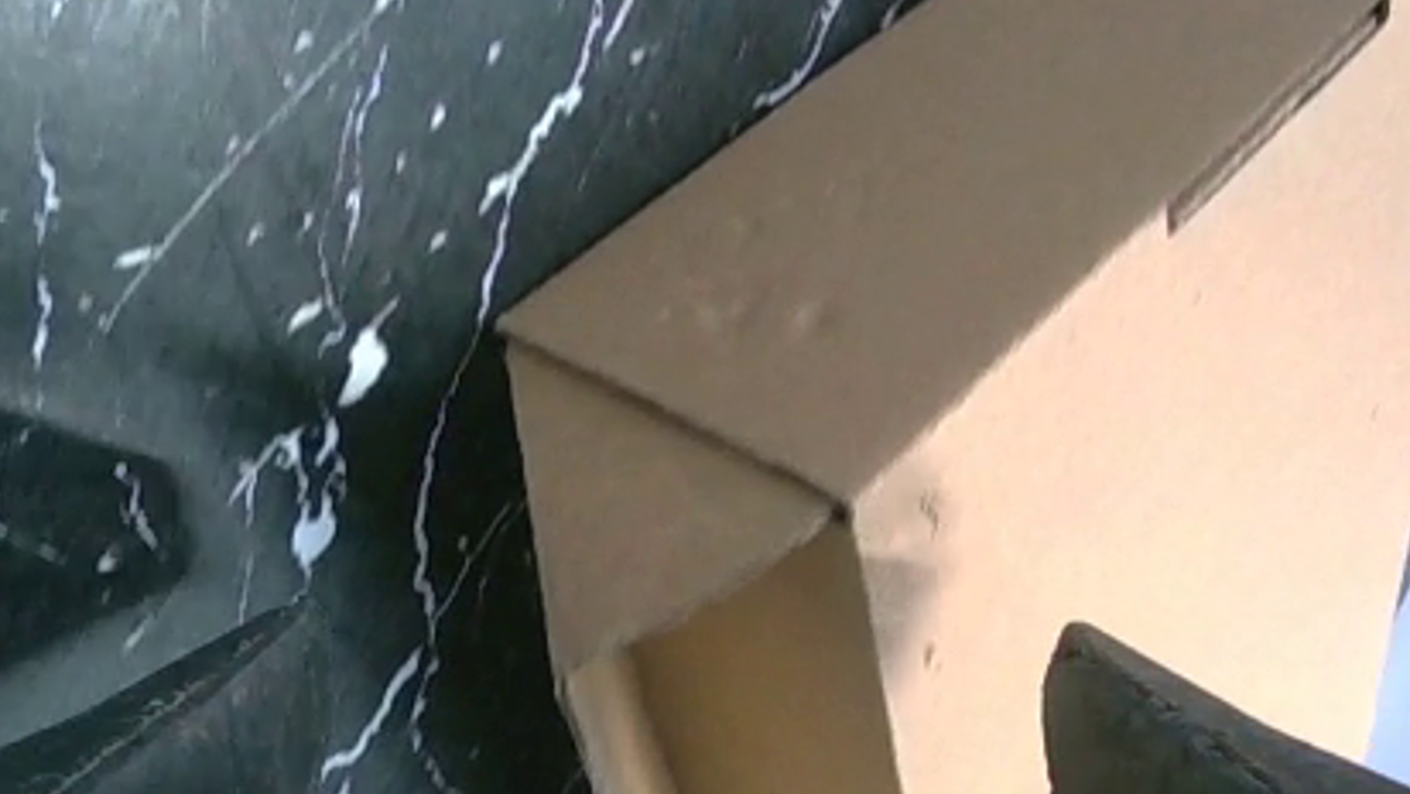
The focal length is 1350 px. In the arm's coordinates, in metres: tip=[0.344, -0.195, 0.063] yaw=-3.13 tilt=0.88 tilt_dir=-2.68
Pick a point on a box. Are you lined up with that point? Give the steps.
Box: pixel (1062, 299)
Going straight down, the gripper lands at: (425, 499)
Error right in the image ≈ 0.047 m
Error up in the image ≈ 0.031 m
Image right, in the arm's axes = (cos(yaw), sin(yaw)) = (cos(-3.13), sin(-3.13)) = (-1.000, -0.012)
Image up, in the arm's axes = (-sin(yaw), cos(yaw)) = (0.012, -1.000)
Move = error right × image right + error up × image up = 0.047 × (-1.000, -0.012) + 0.031 × (0.012, -1.000) = (-0.047, -0.032) m
New position = tip + move = (0.344, -0.195) + (-0.047, -0.032) = (0.297, -0.227) m
Distance to move = √((-0.047)² + (-0.032)²) = 0.057 m
Lined up (within 0.02 m)? 0.057 ≥ 0.02, so no
